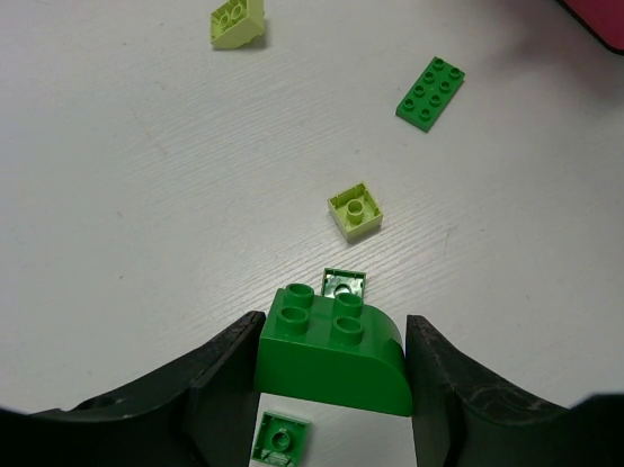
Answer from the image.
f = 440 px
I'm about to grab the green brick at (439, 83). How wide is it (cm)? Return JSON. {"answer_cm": 3.2}
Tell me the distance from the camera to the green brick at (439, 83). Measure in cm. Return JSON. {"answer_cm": 37.3}
